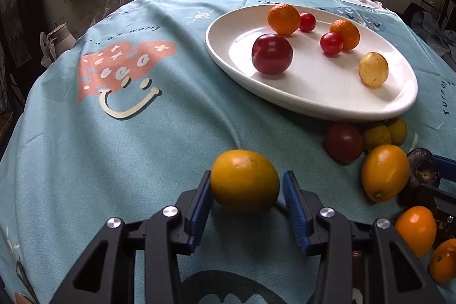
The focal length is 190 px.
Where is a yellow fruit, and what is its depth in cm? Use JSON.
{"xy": [245, 181], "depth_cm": 9.3}
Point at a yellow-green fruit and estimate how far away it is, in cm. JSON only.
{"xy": [398, 126], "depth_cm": 13.3}
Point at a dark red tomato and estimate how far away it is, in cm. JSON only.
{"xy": [271, 52], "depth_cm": 16.3}
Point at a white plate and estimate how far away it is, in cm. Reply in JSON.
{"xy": [320, 86], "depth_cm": 18.0}
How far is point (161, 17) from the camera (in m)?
0.266
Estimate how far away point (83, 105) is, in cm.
14.9
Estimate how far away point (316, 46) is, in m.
0.233
